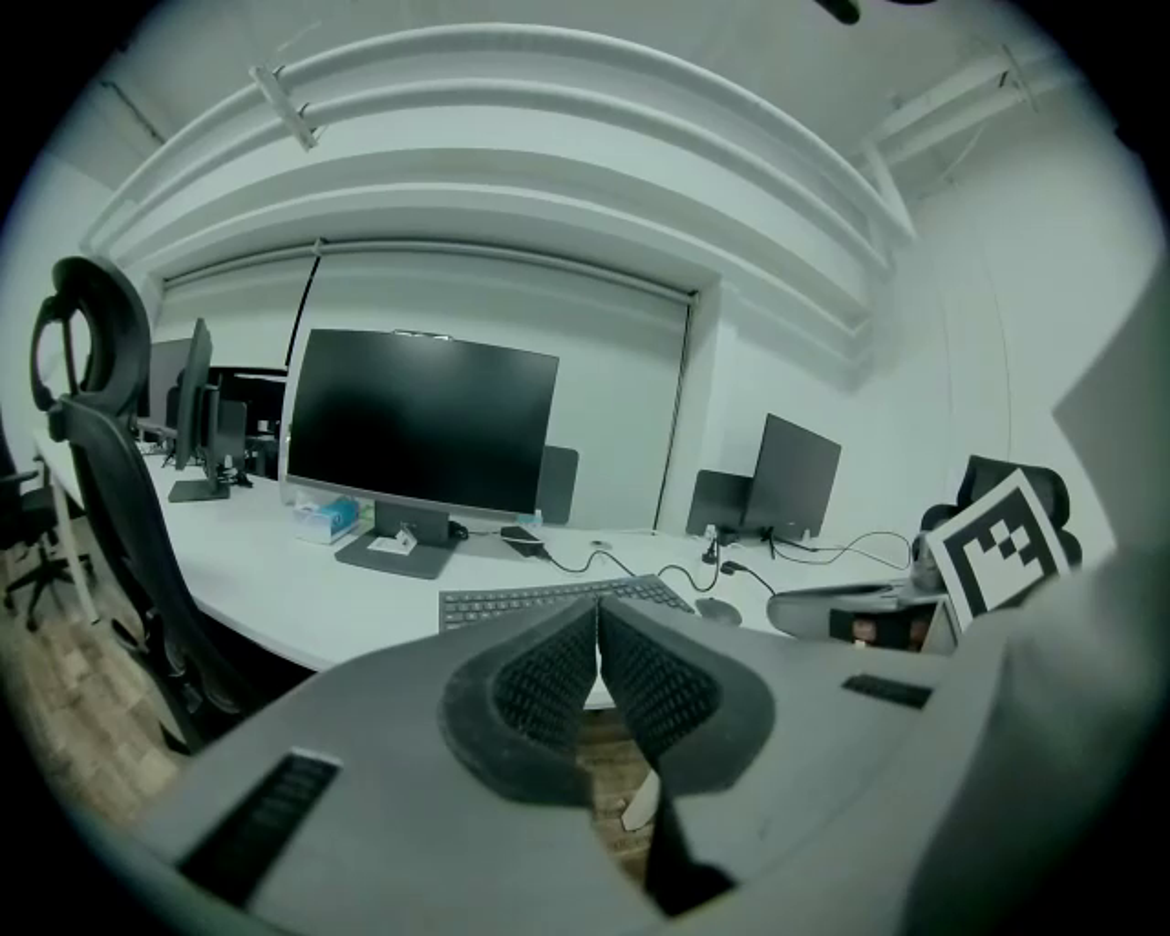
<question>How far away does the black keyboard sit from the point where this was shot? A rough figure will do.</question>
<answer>14 inches.</answer>
